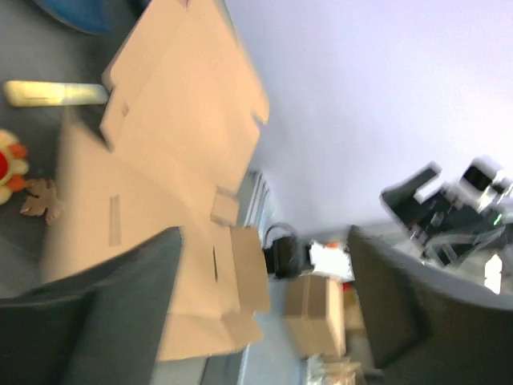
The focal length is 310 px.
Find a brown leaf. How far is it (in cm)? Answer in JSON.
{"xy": [43, 200], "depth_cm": 29.3}
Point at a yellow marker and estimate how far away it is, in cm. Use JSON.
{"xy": [22, 94], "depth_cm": 28.8}
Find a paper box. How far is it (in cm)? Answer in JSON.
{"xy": [314, 304], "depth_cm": 87.0}
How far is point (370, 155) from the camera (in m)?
0.834
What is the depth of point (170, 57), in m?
0.409
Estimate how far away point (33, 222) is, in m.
0.285
